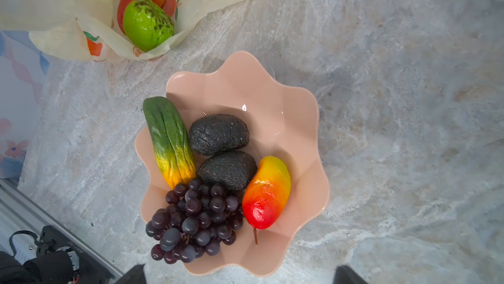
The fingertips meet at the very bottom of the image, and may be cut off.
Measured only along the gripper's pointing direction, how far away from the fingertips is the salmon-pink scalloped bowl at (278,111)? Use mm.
That'd be 194 mm.

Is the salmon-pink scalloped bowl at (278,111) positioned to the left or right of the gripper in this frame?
The answer is right.

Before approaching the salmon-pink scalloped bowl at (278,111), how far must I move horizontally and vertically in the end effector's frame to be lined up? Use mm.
It's 43 mm to the right and 27 mm up.

